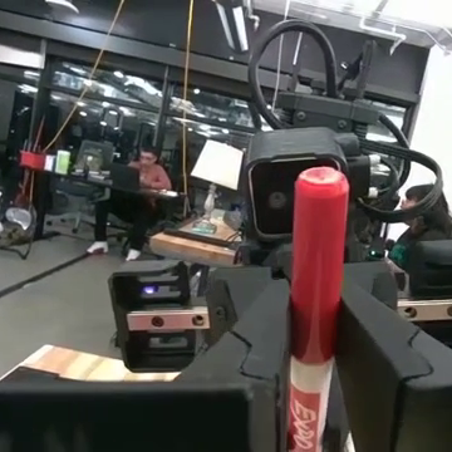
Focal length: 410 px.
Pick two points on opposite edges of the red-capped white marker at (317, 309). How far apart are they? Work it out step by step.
True size ≈ 1.1 cm
Opposite edges: (290, 308), (338, 310)
Size in the image = √((338 - 290)² + (310 - 308)²) = 48 px
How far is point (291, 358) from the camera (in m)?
0.10
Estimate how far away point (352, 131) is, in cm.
25.2
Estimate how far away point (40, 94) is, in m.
4.40
